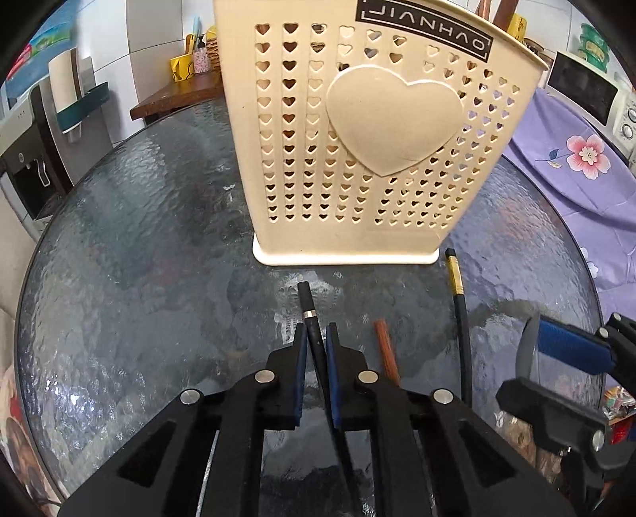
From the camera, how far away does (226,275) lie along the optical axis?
15.2 cm

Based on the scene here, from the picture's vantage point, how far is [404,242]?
150 mm

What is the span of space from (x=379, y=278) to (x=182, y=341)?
0.131m

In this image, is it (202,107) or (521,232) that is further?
(202,107)

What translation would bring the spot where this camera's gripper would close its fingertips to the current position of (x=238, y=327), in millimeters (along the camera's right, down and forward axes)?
(-45, 0, 2)

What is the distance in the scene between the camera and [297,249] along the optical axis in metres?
0.151

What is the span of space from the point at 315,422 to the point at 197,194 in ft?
0.669

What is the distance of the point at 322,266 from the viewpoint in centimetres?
16.0

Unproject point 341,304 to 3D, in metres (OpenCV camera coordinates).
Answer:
(0.014, 0.022, 0.146)

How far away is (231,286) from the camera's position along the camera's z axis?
0.485 feet

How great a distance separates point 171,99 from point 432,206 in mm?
696

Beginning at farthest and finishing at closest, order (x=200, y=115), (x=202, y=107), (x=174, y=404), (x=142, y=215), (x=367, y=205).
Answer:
(x=202, y=107)
(x=200, y=115)
(x=142, y=215)
(x=367, y=205)
(x=174, y=404)

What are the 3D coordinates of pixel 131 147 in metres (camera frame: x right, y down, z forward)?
(-0.296, -0.191, 0.268)

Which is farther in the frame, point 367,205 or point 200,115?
point 200,115

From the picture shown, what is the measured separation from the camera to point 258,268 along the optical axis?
157 millimetres

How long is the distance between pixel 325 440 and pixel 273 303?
84 mm

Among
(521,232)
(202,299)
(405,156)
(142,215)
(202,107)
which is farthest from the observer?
(202,107)

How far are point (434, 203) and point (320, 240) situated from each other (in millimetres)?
70

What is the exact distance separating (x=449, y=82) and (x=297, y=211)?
3.76 inches

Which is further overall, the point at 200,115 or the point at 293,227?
the point at 200,115

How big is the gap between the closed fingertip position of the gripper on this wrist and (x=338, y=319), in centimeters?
1.7

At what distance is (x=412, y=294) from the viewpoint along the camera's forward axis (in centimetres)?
15.3

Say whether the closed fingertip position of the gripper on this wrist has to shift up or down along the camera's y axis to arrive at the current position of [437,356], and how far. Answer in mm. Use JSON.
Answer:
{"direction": "down", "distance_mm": 20}

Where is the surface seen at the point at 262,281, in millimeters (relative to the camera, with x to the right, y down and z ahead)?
(-34, 9, 151)

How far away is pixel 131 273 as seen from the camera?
0.146 metres

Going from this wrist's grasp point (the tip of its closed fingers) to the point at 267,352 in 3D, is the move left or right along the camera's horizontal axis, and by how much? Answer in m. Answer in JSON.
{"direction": "left", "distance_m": 0.027}

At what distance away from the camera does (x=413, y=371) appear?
0.123m
